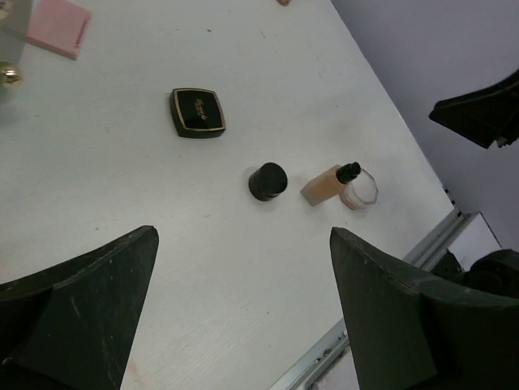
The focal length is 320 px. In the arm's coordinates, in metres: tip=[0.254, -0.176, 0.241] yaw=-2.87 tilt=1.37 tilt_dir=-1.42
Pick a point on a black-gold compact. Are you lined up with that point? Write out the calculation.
Black-gold compact: at (195, 107)
Spot straight below the gripper: (139, 297)
Error right in the image ~ 0.029 m
Error up in the image ~ 0.239 m
Image right, in the arm's axes = (cos(yaw), sin(yaw)) = (cos(-2.87), sin(-2.87)) = (-0.963, -0.268)
Image up, in the arm's axes = (-sin(yaw), cos(yaw)) = (0.268, -0.963)
Move = error right * image right + error up * image up = 0.029 * (-0.963, -0.268) + 0.239 * (0.268, -0.963) = (0.036, -0.238) m
Target = tip + move = (0.254, -0.176) + (0.036, -0.238) = (0.290, -0.414) m
Length of the move = sqrt(0.036**2 + (-0.238)**2) = 0.241 m
Lined up (within 0.02 m)? 0.241 >= 0.02, so no
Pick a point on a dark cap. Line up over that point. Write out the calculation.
Dark cap: at (269, 180)
Spot straight below the gripper: (139, 297)
Error right in the image ~ 0.135 m
Error up in the image ~ 0.153 m
Image right, in the arm's axes = (cos(yaw), sin(yaw)) = (cos(-2.87), sin(-2.87)) = (-0.963, -0.268)
Image up, in the arm's axes = (-sin(yaw), cos(yaw)) = (0.268, -0.963)
Move = error right * image right + error up * image up = 0.135 * (-0.963, -0.268) + 0.153 * (0.268, -0.963) = (-0.089, -0.184) m
Target = tip + move = (0.254, -0.176) + (-0.089, -0.184) = (0.165, -0.360) m
Length of the move = sqrt((-0.089)**2 + (-0.184)**2) = 0.204 m
Lined up before moving (within 0.02 m)? 0.204 >= 0.02, so no
